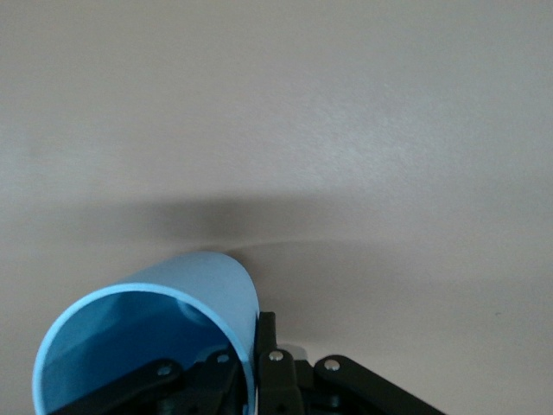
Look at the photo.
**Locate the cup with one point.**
x=148, y=332

